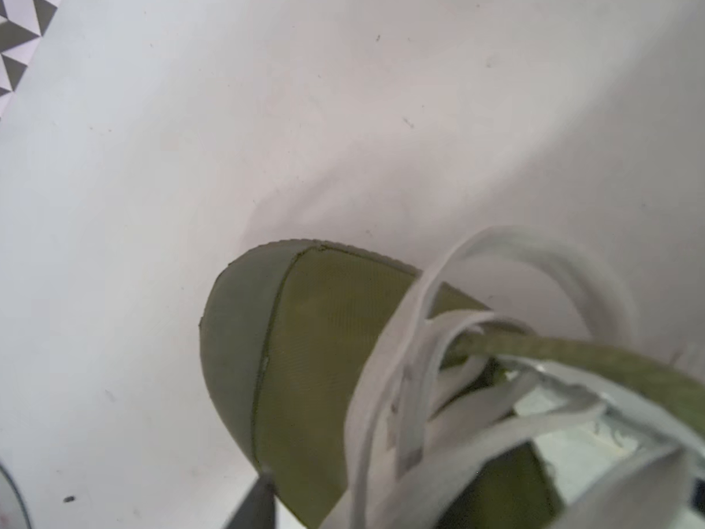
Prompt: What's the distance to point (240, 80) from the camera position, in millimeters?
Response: 188 mm from the camera.

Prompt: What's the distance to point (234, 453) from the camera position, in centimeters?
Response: The camera is 19.5 cm from point (234, 453).

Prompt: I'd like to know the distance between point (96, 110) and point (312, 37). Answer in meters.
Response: I get 0.160 m.

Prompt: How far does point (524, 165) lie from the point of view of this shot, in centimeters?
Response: Looks like 14.4 cm.

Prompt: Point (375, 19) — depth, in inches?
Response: Looks like 6.4 in.

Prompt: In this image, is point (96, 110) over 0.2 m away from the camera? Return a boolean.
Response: True

